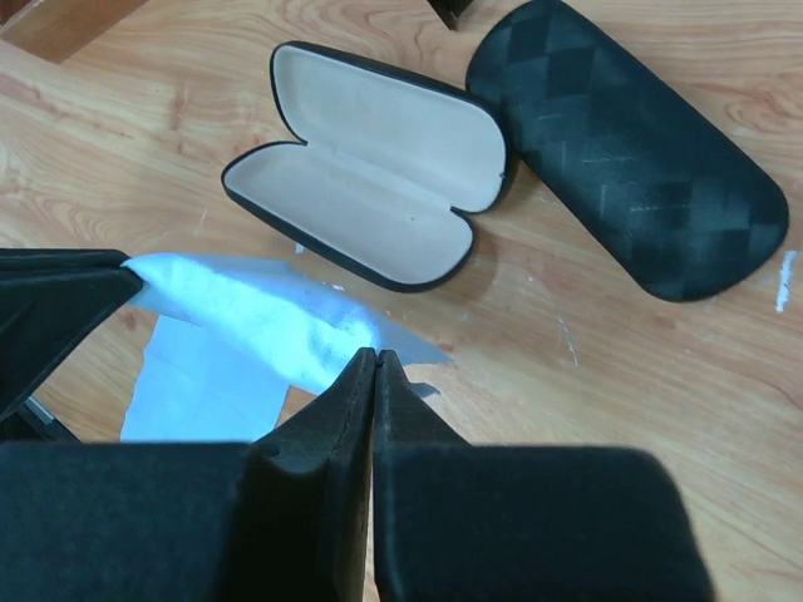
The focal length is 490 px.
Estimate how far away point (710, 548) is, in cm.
20.6
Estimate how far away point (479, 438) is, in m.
0.255
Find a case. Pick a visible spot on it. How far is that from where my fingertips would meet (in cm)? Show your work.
Where the fingertips would meet: pixel (376, 362), depth ≈ 14.9 cm
Case: pixel (397, 156), depth ≈ 27.9 cm
Forward = object depth − fingertip depth = 27.9 − 14.9 = 13.0 cm
Right of the fingertips ≈ 0.6 cm
Down from the fingertips ≈ -10.1 cm
Straight-line distance = √(forward² + right² + down²) = √(13.0² + 0.6² + (-10.1)²) = 16.5 cm
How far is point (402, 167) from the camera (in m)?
0.279
